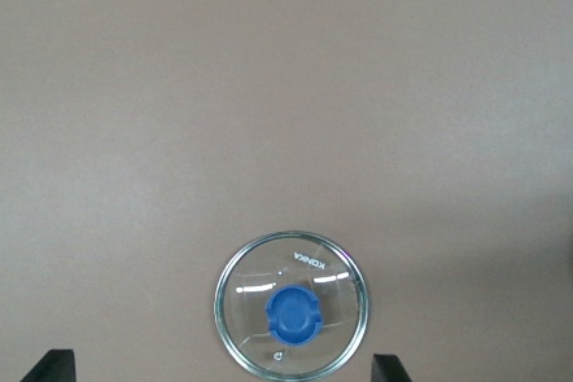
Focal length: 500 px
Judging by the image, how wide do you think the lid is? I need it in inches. 6.8
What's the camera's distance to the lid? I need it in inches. 20.6
